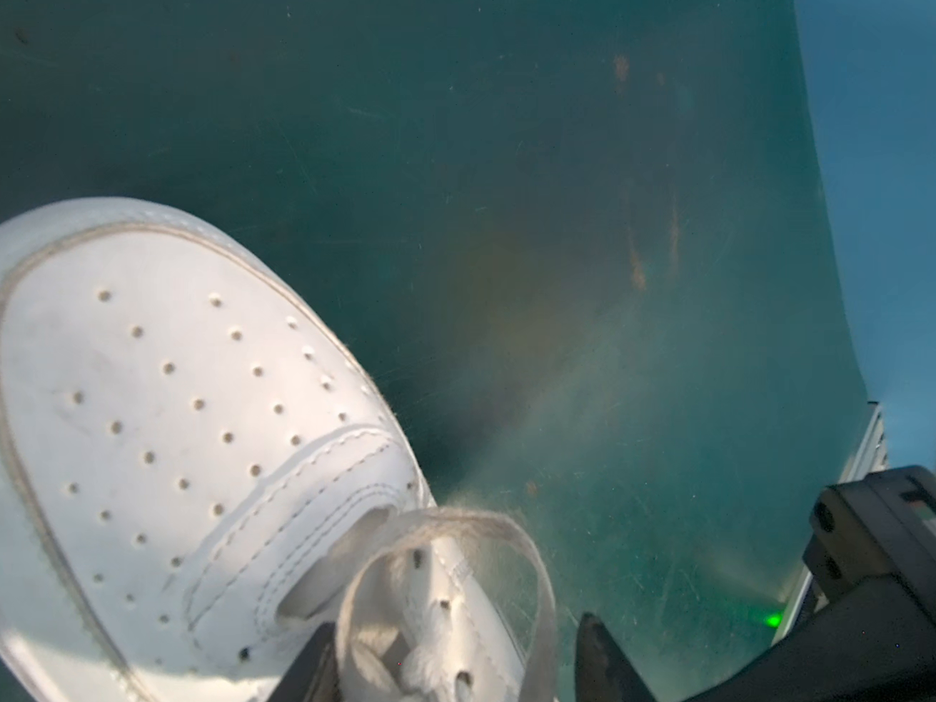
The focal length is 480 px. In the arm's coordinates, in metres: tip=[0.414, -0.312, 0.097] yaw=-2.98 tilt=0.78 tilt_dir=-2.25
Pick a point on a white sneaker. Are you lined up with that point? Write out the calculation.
White sneaker: pixel (167, 473)
Going straight down, the gripper lands at: (417, 613)
Error right in the picture ≈ -0.046 m
Error up in the picture ≈ 0.031 m
Picture right, in the arm's axes = (cos(yaw), sin(yaw)) = (cos(-2.98), sin(-2.98)) = (-0.987, -0.161)
Picture up, in the arm's axes = (-sin(yaw), cos(yaw)) = (0.161, -0.987)
Move = error right × picture right + error up × picture up = -0.046 × (-0.987, -0.161) + 0.031 × (0.161, -0.987) = (0.050, -0.023) m
Target = tip + move = (0.414, -0.312) + (0.050, -0.023) = (0.464, -0.335) m
Length of the move = √(0.050² + (-0.023)²) = 0.055 m
Lined up (within 0.02 m)? 0.055 ≥ 0.02, so no
